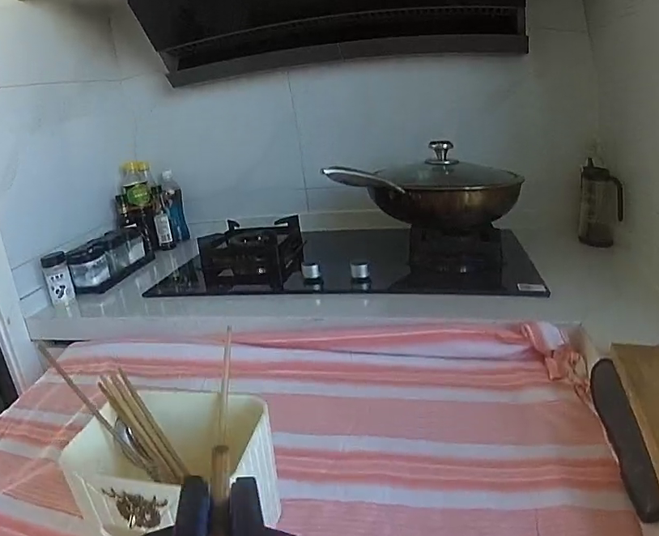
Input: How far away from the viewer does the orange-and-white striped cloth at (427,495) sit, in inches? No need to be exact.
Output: around 18 in
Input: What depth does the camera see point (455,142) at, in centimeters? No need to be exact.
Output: around 120 cm
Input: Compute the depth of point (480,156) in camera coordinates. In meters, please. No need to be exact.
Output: around 1.20 m
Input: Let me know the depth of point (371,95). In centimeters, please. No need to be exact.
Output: around 121 cm
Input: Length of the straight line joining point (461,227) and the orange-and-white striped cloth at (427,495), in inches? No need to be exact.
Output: around 22 in
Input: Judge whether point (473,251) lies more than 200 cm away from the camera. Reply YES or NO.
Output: NO
